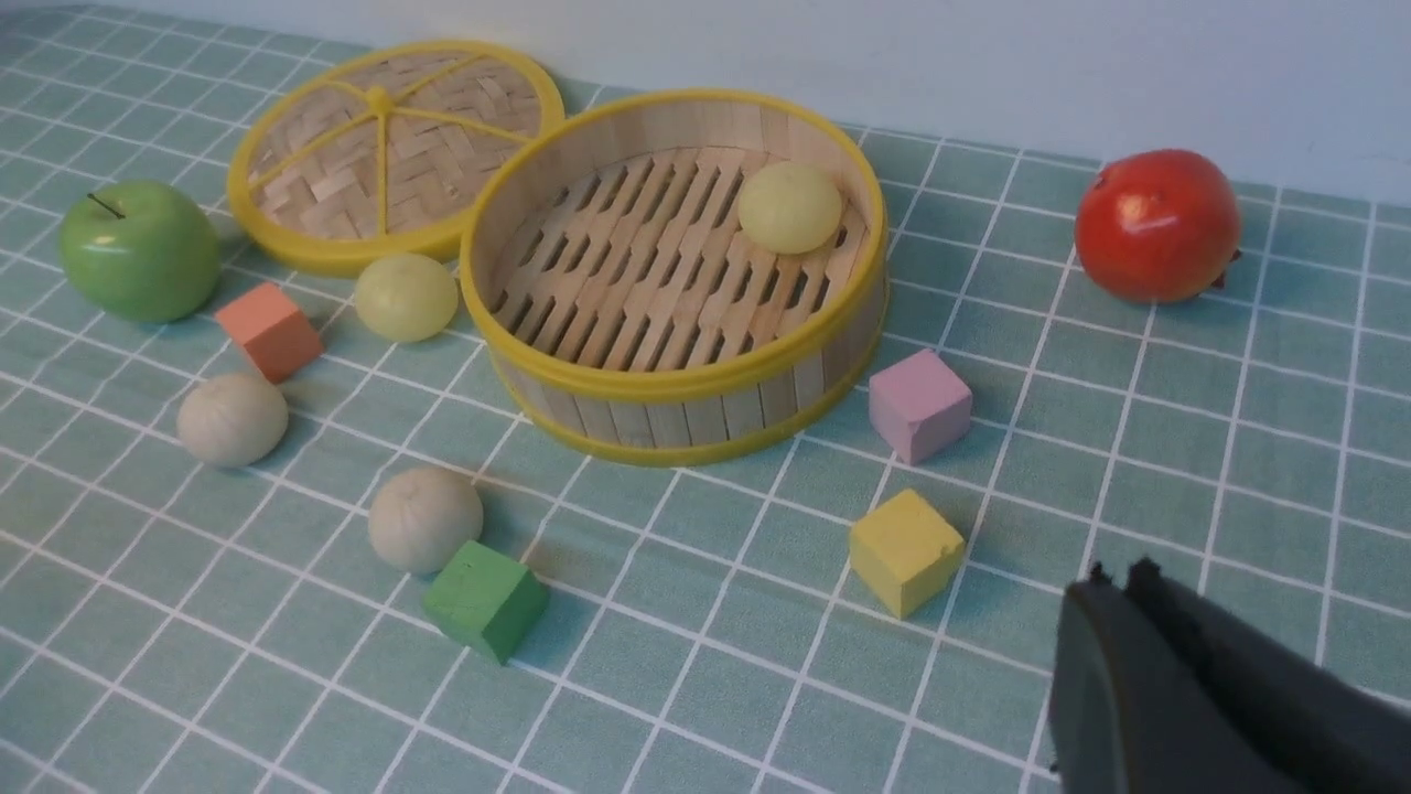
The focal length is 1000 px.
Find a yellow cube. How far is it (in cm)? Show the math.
Location: (907, 551)
Opposite edges: (871, 511), (940, 591)
Size in pixels = √((940 − 871)² + (591 − 511)²) = 106 px
Physical size ≈ 4.6 cm
Depth = focal length × physical size / size in pixels = 1000 × 4.6 / 106 = 43.4 cm
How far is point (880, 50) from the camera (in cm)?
59.2
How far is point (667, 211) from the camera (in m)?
0.563
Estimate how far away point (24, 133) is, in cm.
74.1
